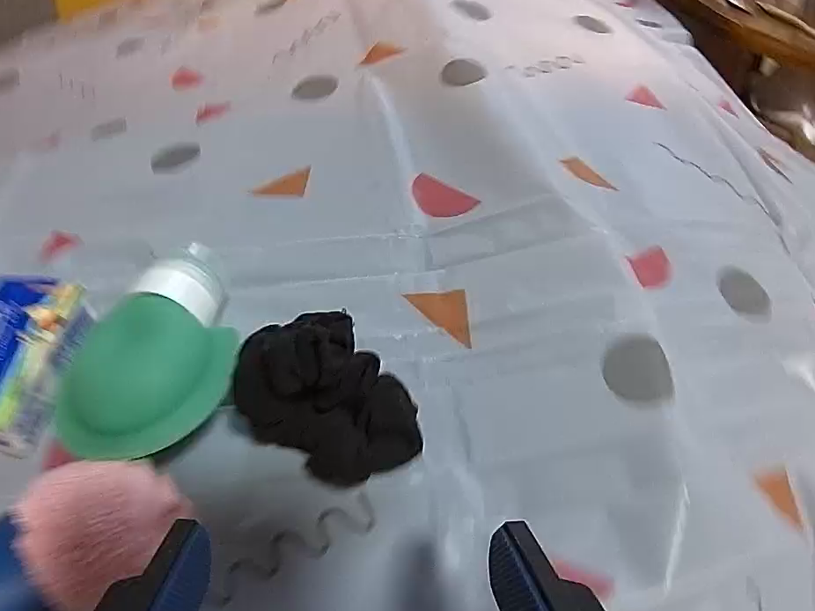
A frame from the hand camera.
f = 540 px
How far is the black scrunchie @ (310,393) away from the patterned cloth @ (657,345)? 13.4 cm.
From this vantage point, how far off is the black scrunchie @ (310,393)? 17.2 cm.
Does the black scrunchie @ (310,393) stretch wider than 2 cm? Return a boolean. True
